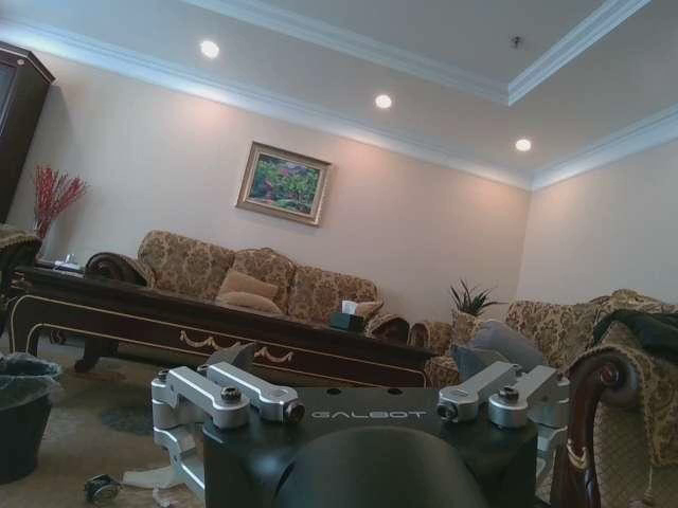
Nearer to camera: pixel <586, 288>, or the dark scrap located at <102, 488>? dark scrap located at <102, 488>
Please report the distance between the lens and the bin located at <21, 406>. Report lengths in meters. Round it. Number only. 1.00
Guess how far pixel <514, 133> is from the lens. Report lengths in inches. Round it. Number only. 148
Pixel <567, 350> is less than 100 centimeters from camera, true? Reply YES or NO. NO
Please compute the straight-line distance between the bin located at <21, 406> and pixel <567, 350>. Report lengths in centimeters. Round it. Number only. 247
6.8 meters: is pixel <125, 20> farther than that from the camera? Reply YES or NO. NO
